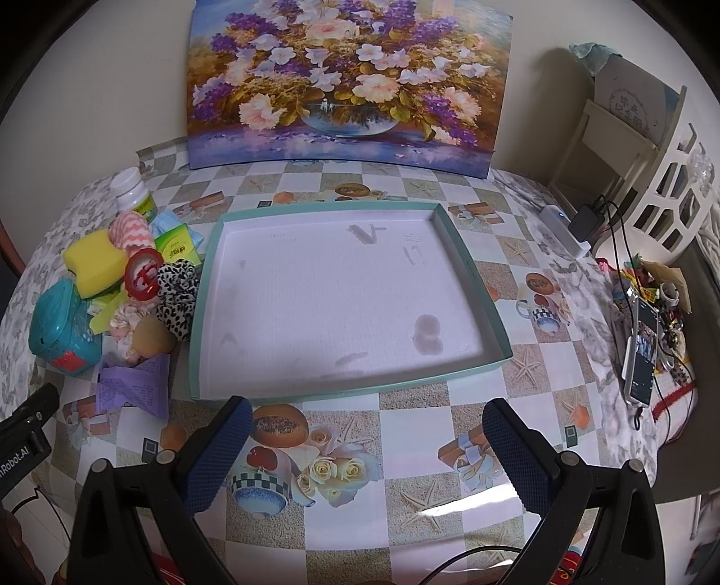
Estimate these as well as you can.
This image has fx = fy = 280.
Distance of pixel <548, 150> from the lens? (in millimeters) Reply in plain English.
Depth: 481 mm.
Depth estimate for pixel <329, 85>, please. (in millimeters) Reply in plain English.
Estimated at 342 mm.
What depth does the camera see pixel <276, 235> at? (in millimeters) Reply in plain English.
321 mm.
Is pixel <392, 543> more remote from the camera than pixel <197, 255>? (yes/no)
no
